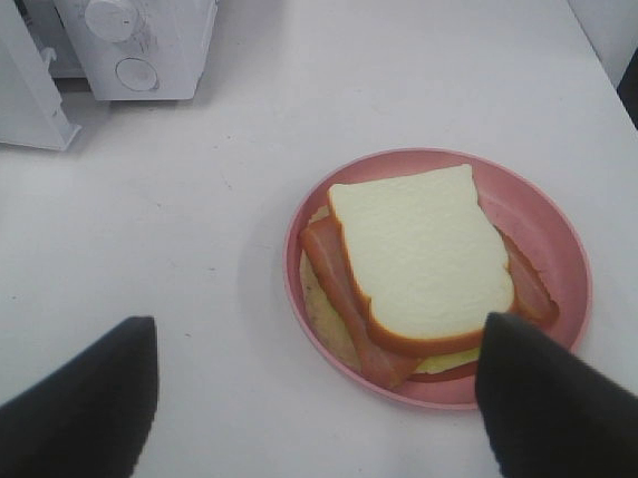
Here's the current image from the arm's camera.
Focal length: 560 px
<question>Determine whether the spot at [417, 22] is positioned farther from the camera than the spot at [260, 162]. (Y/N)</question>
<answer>Y</answer>
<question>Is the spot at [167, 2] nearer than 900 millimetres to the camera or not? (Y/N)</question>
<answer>Y</answer>
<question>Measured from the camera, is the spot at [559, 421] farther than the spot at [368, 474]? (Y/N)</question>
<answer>N</answer>
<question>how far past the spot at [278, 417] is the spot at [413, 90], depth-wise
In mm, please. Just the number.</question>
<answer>187</answer>
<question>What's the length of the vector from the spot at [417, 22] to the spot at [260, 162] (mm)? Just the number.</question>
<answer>270</answer>
